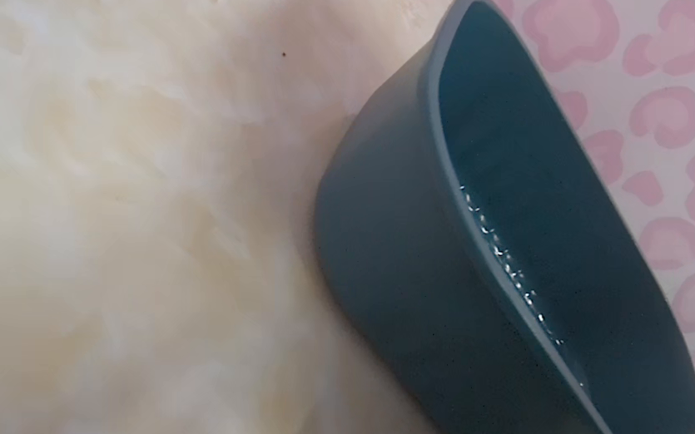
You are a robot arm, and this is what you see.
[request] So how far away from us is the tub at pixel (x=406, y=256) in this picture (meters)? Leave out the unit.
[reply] 0.181
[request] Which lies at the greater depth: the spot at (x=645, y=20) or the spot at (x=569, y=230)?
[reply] spot at (x=645, y=20)
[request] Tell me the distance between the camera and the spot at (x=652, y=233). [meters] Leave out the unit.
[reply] 0.610
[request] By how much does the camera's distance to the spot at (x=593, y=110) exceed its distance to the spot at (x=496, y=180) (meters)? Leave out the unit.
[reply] 0.288
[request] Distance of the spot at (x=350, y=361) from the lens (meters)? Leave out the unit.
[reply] 0.201
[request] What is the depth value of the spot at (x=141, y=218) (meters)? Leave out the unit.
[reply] 0.158
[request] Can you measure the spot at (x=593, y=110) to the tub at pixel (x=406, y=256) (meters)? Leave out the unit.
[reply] 0.491
